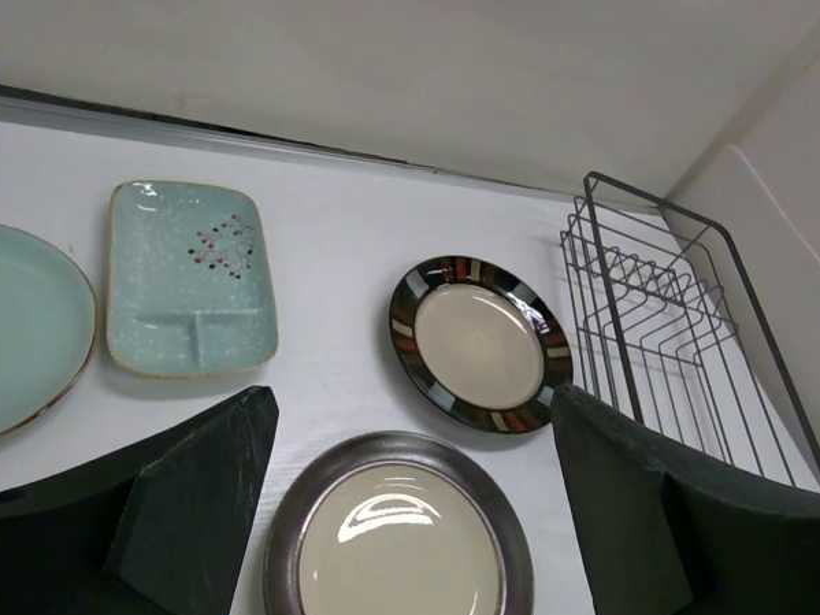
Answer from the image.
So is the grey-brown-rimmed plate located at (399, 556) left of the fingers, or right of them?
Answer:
left
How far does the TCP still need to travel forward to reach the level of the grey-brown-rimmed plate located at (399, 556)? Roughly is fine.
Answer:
5 centimetres
